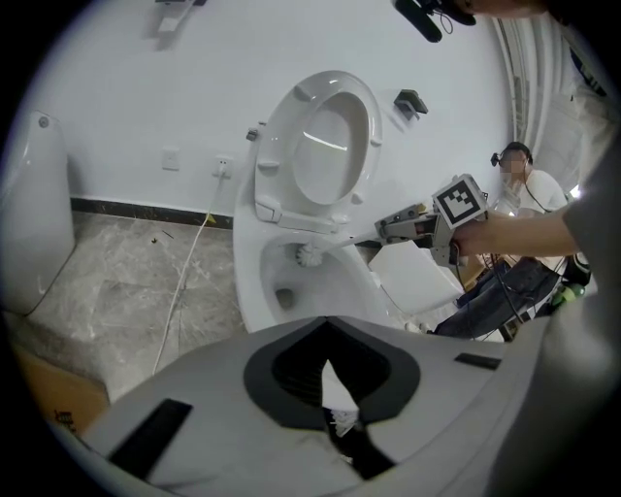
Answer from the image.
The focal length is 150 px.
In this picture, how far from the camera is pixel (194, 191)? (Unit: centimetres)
Approximately 54.5 cm.

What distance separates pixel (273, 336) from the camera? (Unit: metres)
Roughly 0.075 m.

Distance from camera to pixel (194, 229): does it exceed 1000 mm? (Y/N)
N

